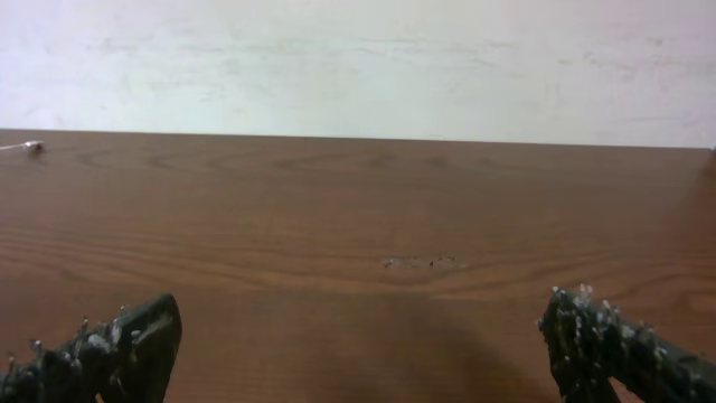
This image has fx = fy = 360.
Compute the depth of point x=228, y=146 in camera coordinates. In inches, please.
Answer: Depth: 23.0 inches.
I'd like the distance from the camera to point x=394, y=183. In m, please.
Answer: Depth: 0.488 metres.
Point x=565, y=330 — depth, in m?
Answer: Depth: 0.086 metres.
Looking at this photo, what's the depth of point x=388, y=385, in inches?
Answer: Point x=388, y=385 sits about 9.9 inches away.
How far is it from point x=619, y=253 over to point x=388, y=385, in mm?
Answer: Around 285 millimetres, point to point.
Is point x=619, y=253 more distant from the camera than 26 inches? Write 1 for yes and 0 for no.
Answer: 0
